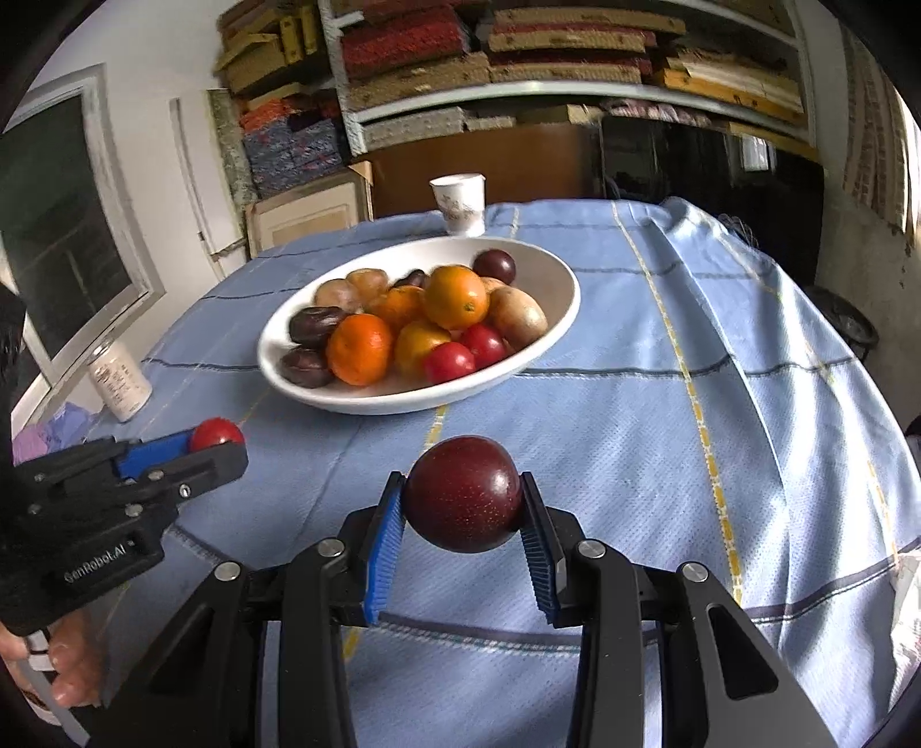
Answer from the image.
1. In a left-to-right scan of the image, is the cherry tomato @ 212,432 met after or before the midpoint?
Before
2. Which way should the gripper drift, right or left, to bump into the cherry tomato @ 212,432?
Left
